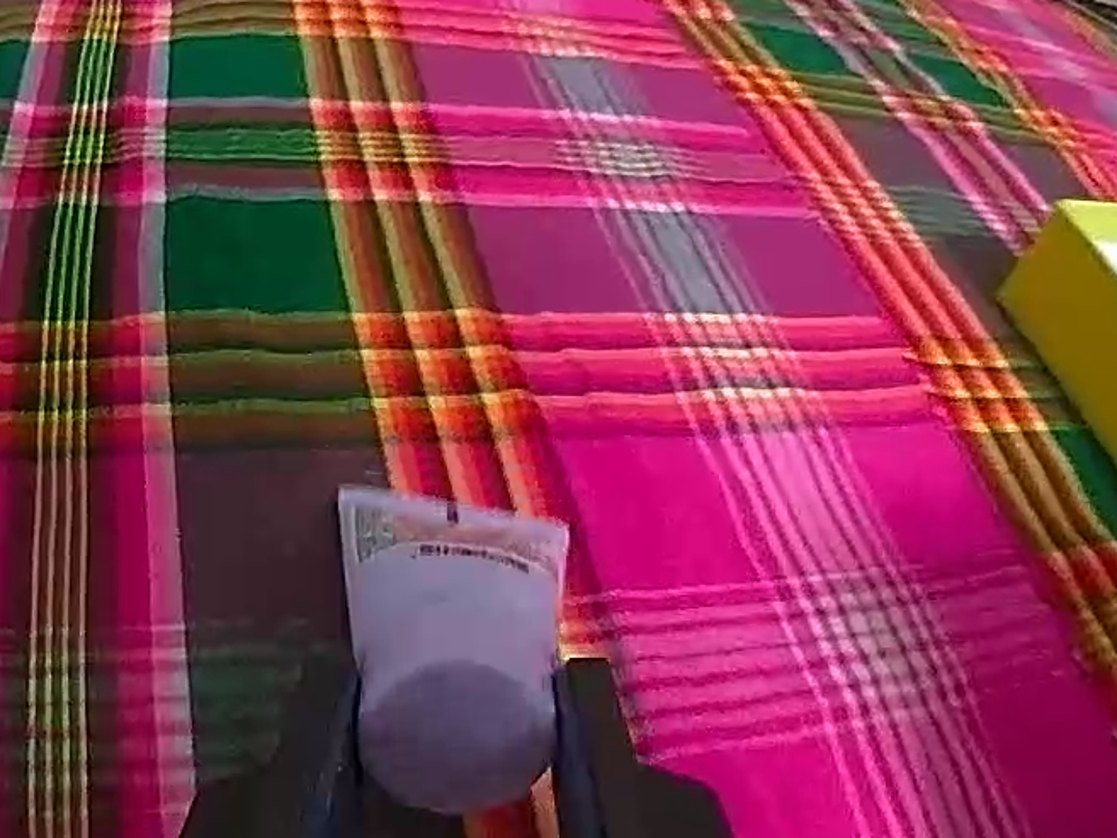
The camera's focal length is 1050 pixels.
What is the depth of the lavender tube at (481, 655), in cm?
12.2
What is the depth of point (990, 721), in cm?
16.6
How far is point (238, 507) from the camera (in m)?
0.171
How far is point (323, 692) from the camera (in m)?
0.114
